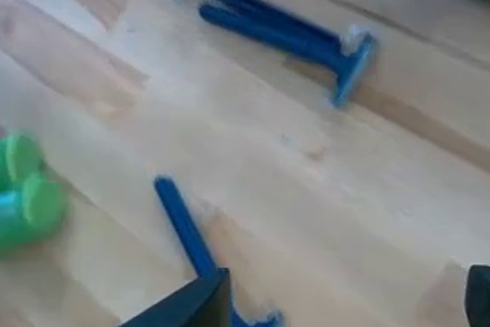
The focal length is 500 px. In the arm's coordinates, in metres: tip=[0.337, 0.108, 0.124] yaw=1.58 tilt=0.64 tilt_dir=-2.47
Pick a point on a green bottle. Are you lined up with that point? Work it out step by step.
Green bottle: at (19, 215)
Spot straight below the gripper: (455, 288)
Offset right in the picture ≈ -0.245 m
Offset up in the picture ≈ 0.040 m
Picture right, in the arm's axes = (cos(yaw), sin(yaw)) = (cos(1.58), sin(1.58)) = (-0.009, 1.000)
Picture up, in the arm's axes = (-sin(yaw), cos(yaw)) = (-1.000, -0.009)
Move = offset right × picture right + offset up × picture up = -0.245 × (-0.009, 1.000) + 0.040 × (-1.000, -0.009) = (-0.038, -0.245) m
Target = tip + move = (0.337, 0.108) + (-0.038, -0.245) = (0.299, -0.137) m
Length of the move = √((-0.038)² + (-0.245)²) = 0.248 m
Lined up (within 0.02 m)? 0.248 ≥ 0.02, so no
